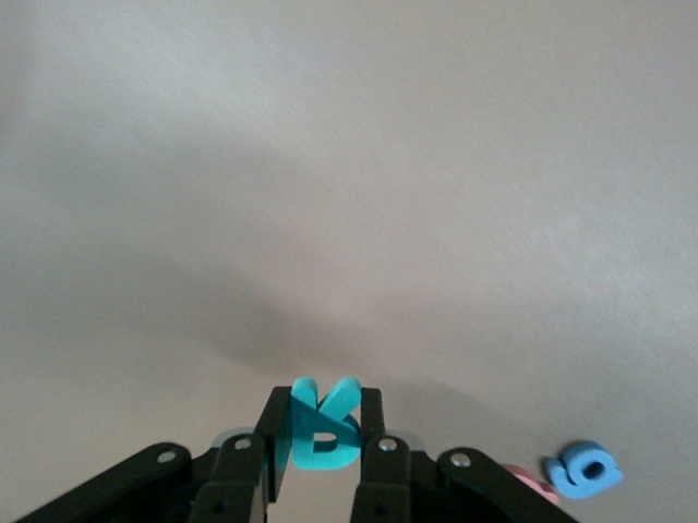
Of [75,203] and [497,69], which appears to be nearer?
[497,69]

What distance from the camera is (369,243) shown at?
0.217 m

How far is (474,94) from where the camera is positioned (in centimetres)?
20.4

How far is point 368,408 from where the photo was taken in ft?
0.466

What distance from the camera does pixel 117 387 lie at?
239mm

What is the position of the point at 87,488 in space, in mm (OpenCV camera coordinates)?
(-61, 52, 97)

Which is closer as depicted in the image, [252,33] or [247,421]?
[252,33]

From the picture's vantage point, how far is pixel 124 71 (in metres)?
0.214

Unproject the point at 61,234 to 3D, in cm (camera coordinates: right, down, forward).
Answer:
(-15.9, -1.7, 22.9)

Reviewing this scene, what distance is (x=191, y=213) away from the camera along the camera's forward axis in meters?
0.222

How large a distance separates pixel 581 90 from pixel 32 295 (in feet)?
1.012

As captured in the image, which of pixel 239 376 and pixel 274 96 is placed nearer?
pixel 274 96

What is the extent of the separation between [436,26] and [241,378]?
20.6 cm

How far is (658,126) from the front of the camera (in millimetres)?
200

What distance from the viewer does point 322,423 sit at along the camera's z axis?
150 mm

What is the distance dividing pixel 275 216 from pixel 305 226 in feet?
0.055

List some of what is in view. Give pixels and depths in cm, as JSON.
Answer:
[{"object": "small teal foam letter", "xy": [324, 425], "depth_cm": 15.0}]

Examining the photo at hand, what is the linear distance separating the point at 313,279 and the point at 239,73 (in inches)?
4.34
